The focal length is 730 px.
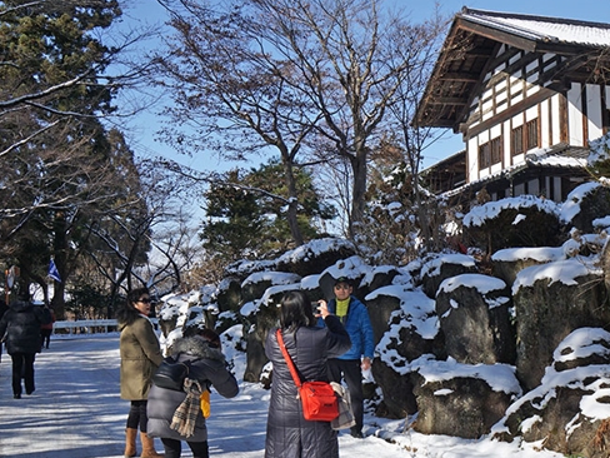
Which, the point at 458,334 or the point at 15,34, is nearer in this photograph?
the point at 458,334

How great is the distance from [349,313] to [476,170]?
58.0ft

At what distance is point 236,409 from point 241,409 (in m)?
0.08

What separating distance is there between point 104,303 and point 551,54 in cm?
3458

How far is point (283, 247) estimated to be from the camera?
29.2m

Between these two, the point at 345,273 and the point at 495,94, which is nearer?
the point at 345,273

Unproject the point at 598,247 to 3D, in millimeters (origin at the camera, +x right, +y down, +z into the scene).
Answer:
(3556, 214, 8593)

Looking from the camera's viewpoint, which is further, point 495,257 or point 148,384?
point 495,257

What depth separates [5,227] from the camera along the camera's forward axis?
115 feet

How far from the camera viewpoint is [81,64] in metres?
24.1

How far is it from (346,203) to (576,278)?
1404cm

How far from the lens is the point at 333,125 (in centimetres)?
1892

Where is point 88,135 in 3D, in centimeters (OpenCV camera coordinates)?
(-678, -291, 2396)

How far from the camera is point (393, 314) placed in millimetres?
10437

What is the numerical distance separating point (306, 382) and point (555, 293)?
403cm

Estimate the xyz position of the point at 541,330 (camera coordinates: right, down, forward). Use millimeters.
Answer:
(2762, 1183, 8261)

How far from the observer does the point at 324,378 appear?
547 centimetres

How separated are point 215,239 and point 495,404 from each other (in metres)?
29.0

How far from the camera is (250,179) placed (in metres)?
28.5

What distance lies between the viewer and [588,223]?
10383mm

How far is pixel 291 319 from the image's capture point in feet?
18.3

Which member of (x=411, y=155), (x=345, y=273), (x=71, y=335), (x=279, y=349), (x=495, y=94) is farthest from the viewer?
(x=71, y=335)

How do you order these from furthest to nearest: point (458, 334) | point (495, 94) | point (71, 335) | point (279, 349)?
point (71, 335), point (495, 94), point (458, 334), point (279, 349)
